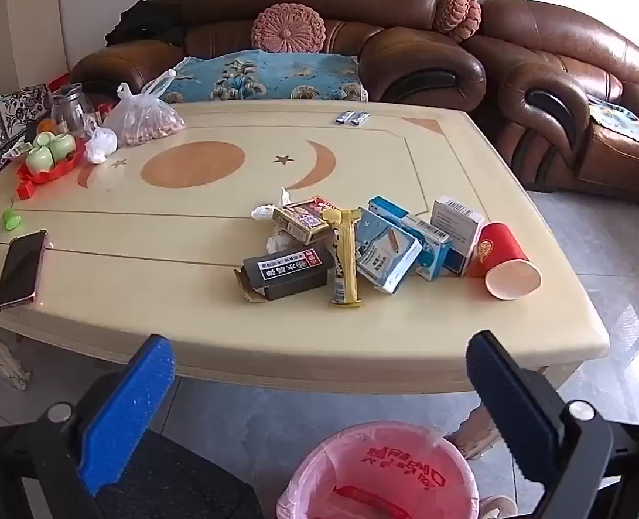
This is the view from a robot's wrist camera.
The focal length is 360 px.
Does point x=447, y=341 or point x=434, y=510 sit farther from the camera? point x=434, y=510
What depth does the camera see point x=561, y=334 at? Use mm. about 358 mm
depth of point x=470, y=73
Use mm. about 1148 mm
From this vantage point, how far off is point x=535, y=394? Use mm. about 73 mm
Which lies at a shorter distance from the camera: point x=235, y=168 or point x=68, y=74? point x=235, y=168
